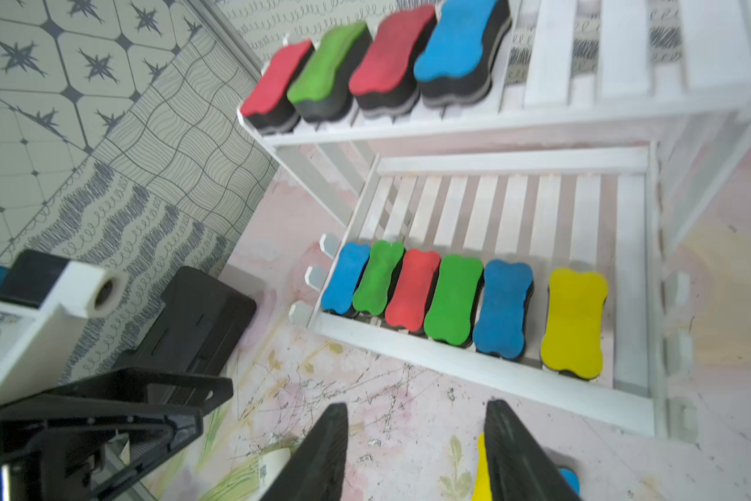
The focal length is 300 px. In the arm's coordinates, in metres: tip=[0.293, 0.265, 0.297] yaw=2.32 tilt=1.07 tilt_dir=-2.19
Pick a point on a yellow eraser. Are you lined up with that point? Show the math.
Yellow eraser: at (570, 351)
Spot straight below the gripper: (508, 443)
Offset right in the picture ≈ 0.063 m
Offset up in the picture ≈ 0.046 m
Picture right, in the arm's axes = (cos(yaw), sin(yaw)) = (cos(2.32), sin(2.32)) = (-0.681, 0.732)
Picture up, in the arm's axes = (-sin(yaw), cos(yaw)) = (-0.732, -0.681)
Move = offset right · picture right + offset up · picture up = 0.063 · (-0.681, 0.732) + 0.046 · (-0.732, -0.681) = (-0.077, 0.015) m
Target = tip + move = (0.293, 0.265) + (-0.077, 0.015) = (0.216, 0.280) m
Length of the move = √((-0.077)² + 0.015²) = 0.078 m
Lined up (within 0.02 m)? 0.078 ≥ 0.02, so no
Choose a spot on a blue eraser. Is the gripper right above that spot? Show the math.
Blue eraser: at (499, 331)
Spot straight below the gripper: (508, 443)
Offset right in the picture ≈ 0.019 m, after correcting for the viewing angle (in raw pixels, the point is left of the landing spot)
Offset up in the picture ≈ 0.063 m
Picture right, in the arm's axes = (cos(yaw), sin(yaw)) = (cos(2.32), sin(2.32)) = (-0.681, 0.732)
Picture up, in the arm's axes = (-sin(yaw), cos(yaw)) = (-0.732, -0.681)
Move = offset right · picture right + offset up · picture up = 0.019 · (-0.681, 0.732) + 0.063 · (-0.732, -0.681) = (-0.059, -0.029) m
Target = tip + move = (0.293, 0.265) + (-0.059, -0.029) = (0.234, 0.236) m
Length of the move = √((-0.059)² + (-0.029)²) = 0.066 m
Lined up (within 0.02 m)? 0.066 ≥ 0.02, so no
